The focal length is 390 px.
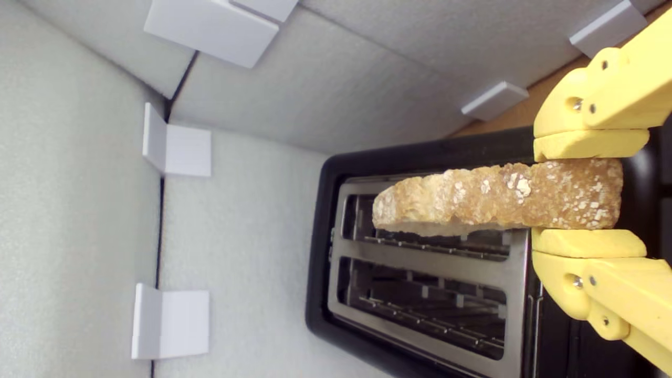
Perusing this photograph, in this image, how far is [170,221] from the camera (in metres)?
0.450

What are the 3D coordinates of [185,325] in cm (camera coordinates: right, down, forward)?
(-15.0, 14.0, 42.1)

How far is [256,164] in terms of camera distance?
542 mm

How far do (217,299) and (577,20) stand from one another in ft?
1.541

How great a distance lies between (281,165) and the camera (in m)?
0.562

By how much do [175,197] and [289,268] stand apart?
0.565 ft

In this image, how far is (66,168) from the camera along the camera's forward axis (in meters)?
0.329

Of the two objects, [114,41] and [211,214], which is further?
[211,214]

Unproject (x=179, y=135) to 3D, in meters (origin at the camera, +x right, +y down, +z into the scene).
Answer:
(-0.178, -0.074, 0.479)

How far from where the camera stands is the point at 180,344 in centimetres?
41.0

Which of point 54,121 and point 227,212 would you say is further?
point 227,212

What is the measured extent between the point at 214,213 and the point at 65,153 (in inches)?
7.32

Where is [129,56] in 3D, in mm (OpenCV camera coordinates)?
(-189, -135, 381)

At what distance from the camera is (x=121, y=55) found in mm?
379

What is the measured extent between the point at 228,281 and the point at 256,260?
4.6 cm

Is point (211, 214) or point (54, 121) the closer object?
point (54, 121)

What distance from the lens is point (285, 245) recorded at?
531 millimetres

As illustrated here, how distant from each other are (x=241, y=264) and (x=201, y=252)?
0.174ft

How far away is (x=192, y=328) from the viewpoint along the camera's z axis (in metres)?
0.425

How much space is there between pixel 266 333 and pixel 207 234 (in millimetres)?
142

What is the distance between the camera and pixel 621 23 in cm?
35.0
